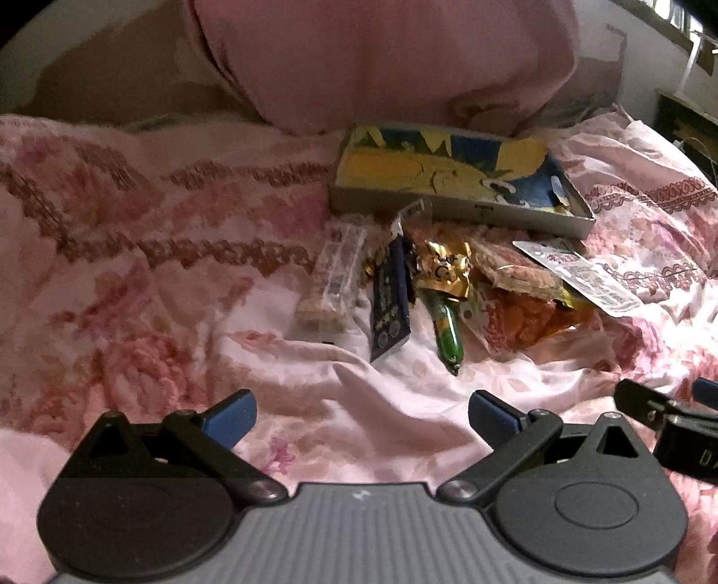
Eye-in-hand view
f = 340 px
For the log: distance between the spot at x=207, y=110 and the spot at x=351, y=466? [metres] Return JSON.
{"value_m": 0.869}
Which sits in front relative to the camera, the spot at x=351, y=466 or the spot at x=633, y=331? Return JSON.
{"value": "spot at x=351, y=466"}
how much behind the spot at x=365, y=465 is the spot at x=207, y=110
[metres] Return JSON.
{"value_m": 0.465}
